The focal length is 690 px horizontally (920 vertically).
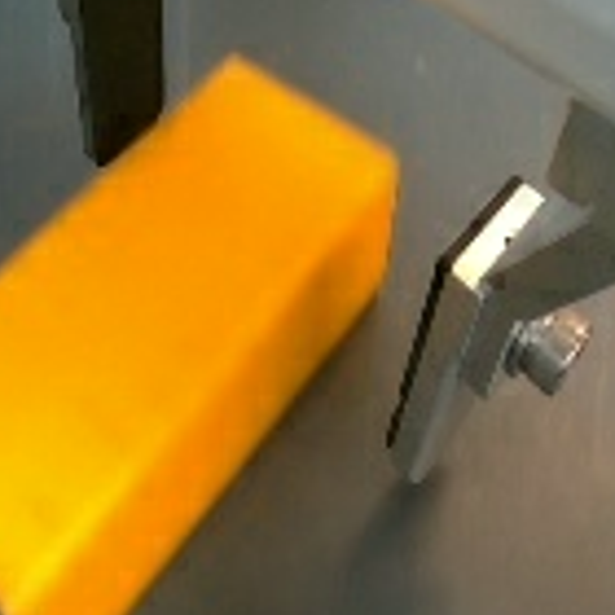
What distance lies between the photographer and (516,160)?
0.644 feet

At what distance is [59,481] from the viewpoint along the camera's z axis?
0.10 meters

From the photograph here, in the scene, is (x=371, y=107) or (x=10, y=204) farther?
(x=371, y=107)

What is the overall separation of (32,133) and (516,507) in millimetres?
149

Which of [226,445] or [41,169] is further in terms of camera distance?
[41,169]

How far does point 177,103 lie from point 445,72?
79 mm

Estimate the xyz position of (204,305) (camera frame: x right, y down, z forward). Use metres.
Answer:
(-0.019, 0.000, 0.126)

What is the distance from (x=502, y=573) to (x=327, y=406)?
4.3 centimetres

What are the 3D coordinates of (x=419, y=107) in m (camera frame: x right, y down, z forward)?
(0.031, -0.042, 0.207)

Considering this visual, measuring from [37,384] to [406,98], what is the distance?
132 mm

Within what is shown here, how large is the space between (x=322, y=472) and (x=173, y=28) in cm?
13.4

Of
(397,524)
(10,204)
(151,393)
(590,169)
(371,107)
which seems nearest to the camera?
(590,169)

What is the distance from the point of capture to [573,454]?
14.8 cm

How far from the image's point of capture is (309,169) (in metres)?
0.15

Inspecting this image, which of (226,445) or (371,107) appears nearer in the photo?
(226,445)

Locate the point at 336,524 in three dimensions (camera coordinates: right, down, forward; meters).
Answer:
(0.006, 0.032, 0.136)

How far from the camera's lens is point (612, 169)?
0.303ft

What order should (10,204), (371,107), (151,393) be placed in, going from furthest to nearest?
1. (371,107)
2. (10,204)
3. (151,393)

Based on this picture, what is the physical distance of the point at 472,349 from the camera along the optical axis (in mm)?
112

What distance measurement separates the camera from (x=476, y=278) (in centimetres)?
10.6

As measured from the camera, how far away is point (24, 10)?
0.23 meters

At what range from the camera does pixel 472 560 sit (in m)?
0.13
